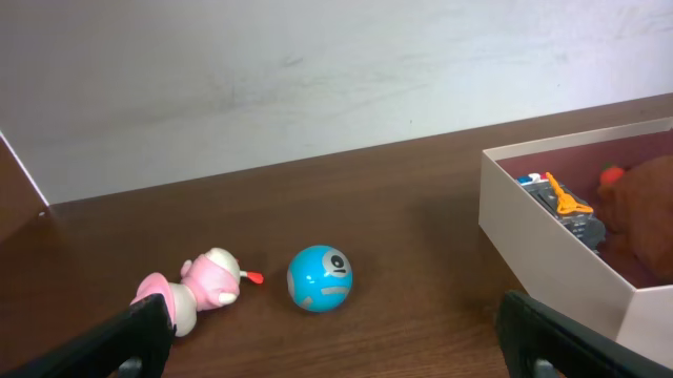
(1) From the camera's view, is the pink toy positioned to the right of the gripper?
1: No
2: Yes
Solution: 1
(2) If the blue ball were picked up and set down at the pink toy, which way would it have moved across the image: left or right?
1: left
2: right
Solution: 1
